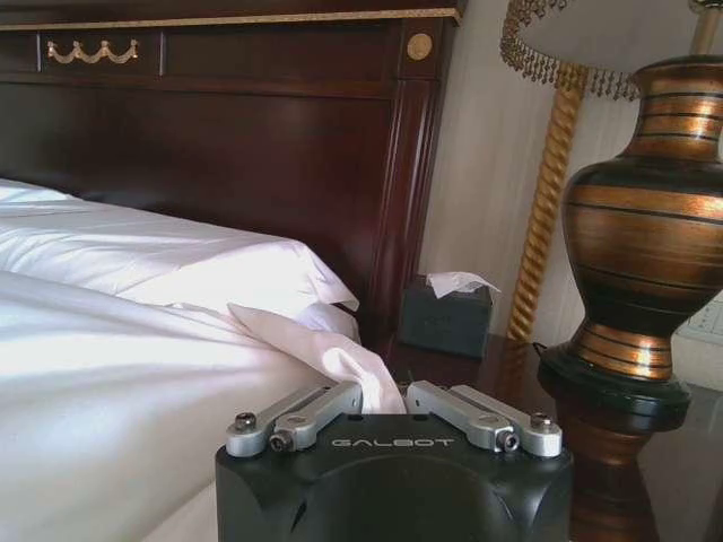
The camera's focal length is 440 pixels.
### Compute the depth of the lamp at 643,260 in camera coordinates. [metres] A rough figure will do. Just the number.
0.46

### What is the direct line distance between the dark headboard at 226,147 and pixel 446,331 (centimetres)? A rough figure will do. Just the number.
67

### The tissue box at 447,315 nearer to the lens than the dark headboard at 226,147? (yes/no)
yes

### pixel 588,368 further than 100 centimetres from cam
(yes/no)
no

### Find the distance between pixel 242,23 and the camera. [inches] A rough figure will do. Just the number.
36

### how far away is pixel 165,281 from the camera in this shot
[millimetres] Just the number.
560

